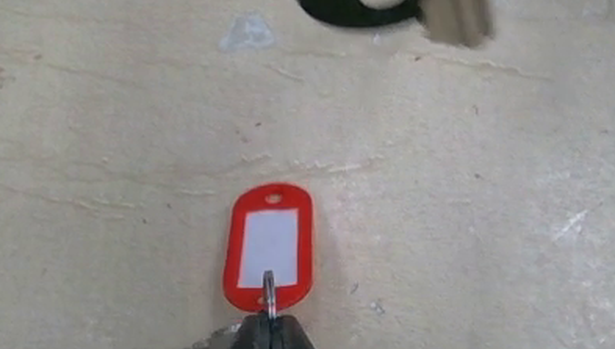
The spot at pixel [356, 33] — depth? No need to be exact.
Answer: about 0.22 m
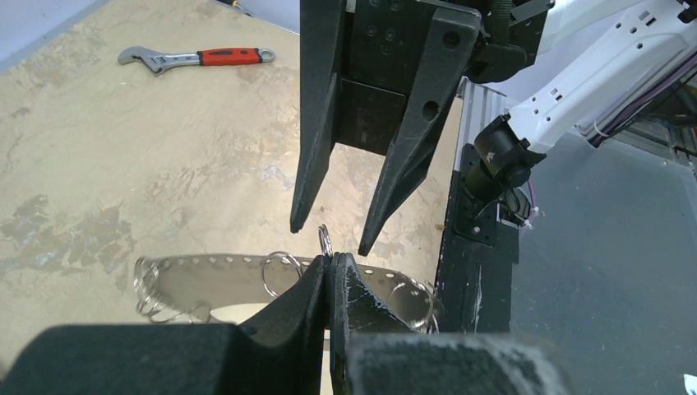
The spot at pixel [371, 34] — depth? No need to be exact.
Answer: about 0.18 m
